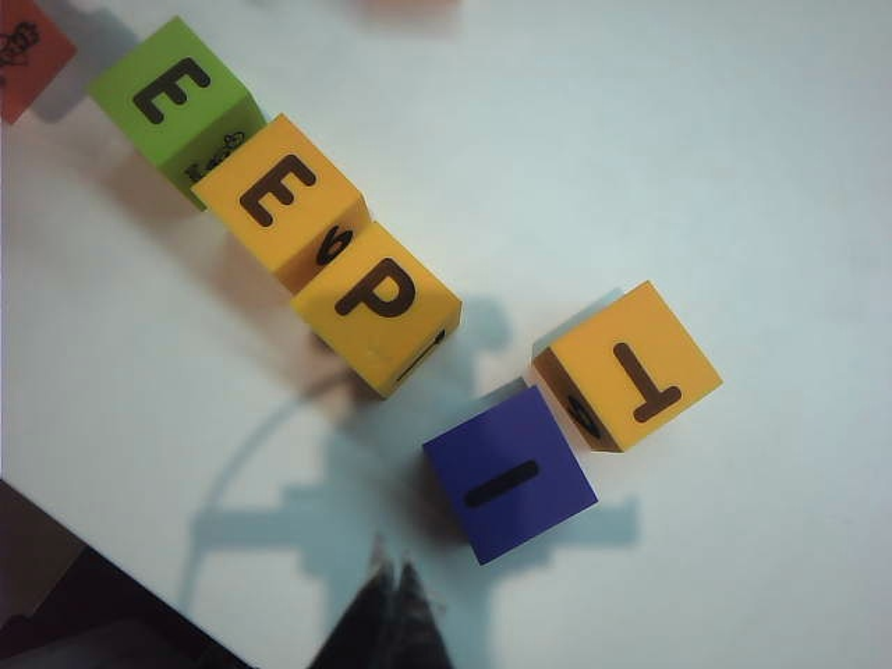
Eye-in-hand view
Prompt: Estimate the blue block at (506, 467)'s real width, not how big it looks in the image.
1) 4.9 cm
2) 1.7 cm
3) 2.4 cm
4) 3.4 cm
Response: 1

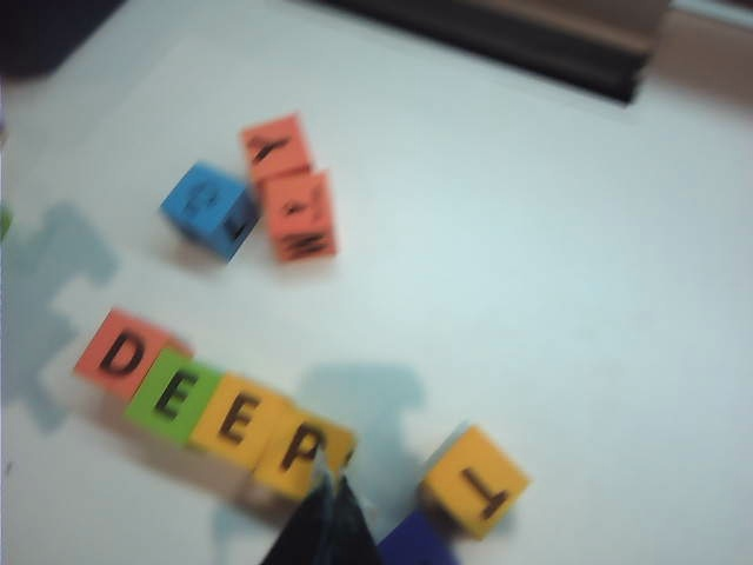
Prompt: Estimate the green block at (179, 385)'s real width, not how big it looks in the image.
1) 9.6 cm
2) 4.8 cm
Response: 2

